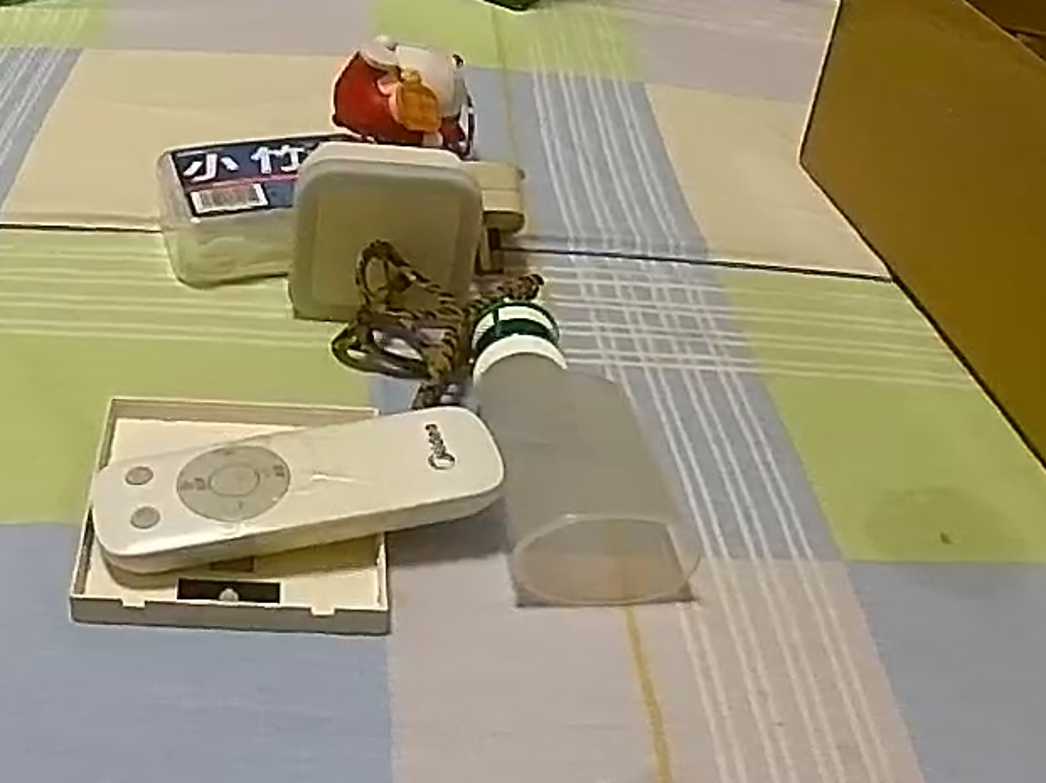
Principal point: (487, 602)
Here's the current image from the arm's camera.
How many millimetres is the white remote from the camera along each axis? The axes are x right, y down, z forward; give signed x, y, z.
[-6, -21, 362]
